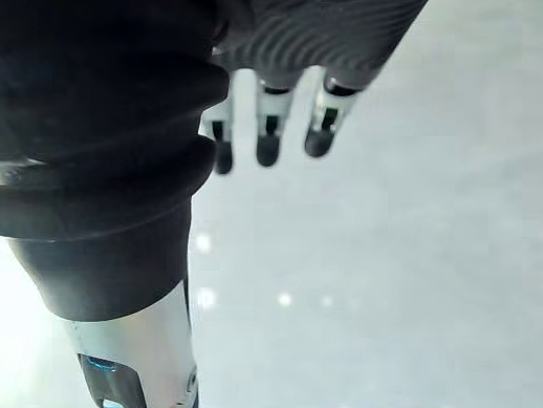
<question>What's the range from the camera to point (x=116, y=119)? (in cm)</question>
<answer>4.9 centimetres</answer>
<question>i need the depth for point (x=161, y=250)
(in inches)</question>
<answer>3.0 inches</answer>
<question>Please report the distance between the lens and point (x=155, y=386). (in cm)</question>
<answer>9.4 centimetres</answer>
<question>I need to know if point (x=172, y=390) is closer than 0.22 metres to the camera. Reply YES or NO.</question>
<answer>YES</answer>
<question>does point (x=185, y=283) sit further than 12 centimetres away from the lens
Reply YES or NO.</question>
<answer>NO</answer>
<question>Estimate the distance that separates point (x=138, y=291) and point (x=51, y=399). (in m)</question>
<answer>0.361 metres</answer>
